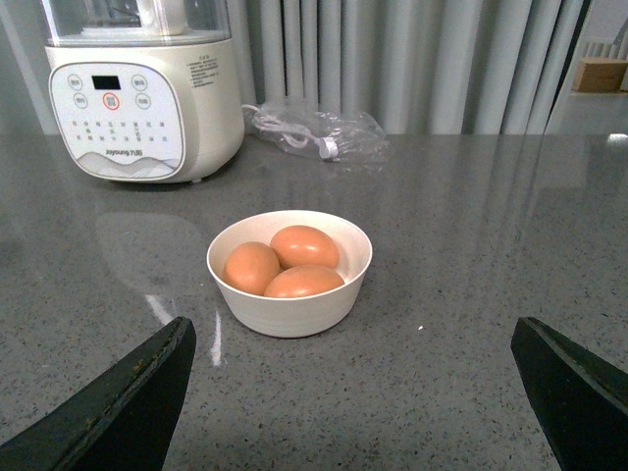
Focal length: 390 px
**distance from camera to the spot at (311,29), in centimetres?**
63.2 centimetres

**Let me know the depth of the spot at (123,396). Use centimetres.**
7.1 centimetres

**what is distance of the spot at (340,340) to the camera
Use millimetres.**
267 millimetres

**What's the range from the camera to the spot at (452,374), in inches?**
9.5 inches

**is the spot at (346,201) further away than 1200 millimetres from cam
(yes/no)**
no

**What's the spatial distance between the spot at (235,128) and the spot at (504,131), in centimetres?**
50.8 centimetres

